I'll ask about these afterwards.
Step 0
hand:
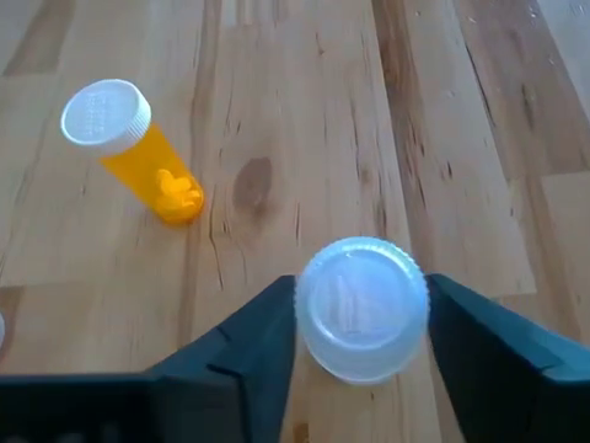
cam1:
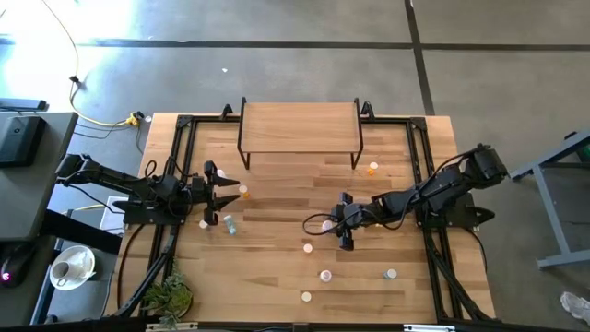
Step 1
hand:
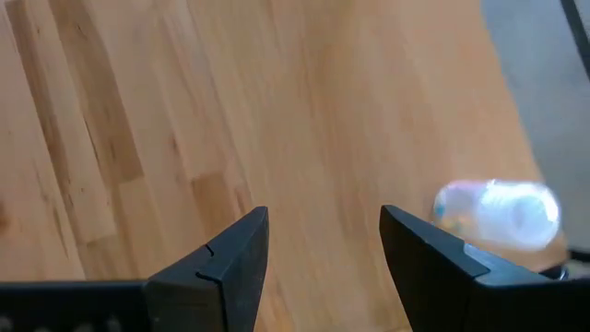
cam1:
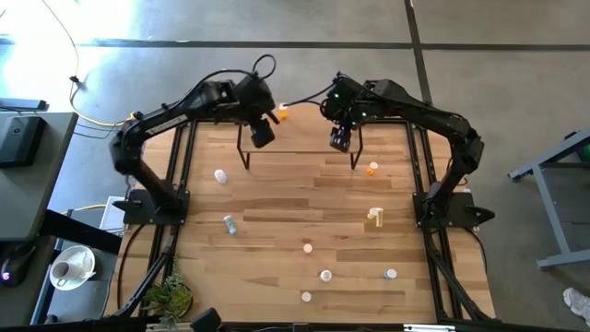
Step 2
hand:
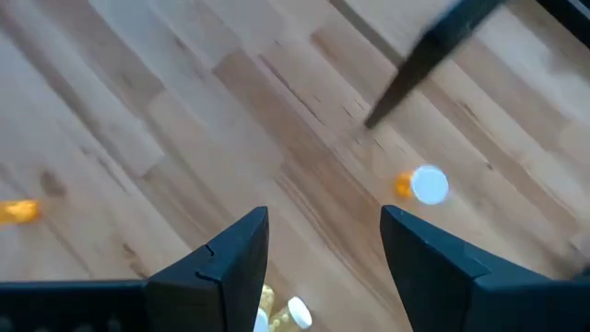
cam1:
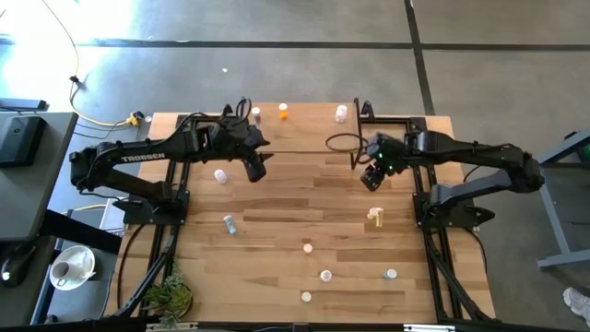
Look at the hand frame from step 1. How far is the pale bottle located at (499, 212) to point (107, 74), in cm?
38.2
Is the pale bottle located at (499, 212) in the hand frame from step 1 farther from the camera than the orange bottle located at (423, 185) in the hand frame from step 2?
no
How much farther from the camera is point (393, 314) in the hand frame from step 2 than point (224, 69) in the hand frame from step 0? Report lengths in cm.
6.1
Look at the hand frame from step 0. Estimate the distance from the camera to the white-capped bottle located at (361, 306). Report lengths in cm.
9.3
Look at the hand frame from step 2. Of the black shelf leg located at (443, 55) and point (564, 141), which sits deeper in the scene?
point (564, 141)
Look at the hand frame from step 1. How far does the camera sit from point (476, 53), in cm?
20.9
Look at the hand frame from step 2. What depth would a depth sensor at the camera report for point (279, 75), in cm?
29.2
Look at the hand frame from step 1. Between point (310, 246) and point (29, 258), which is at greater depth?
point (29, 258)
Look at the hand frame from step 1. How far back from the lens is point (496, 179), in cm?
20.5
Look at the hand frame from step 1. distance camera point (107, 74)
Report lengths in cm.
32.6
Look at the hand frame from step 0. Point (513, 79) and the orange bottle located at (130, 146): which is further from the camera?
point (513, 79)
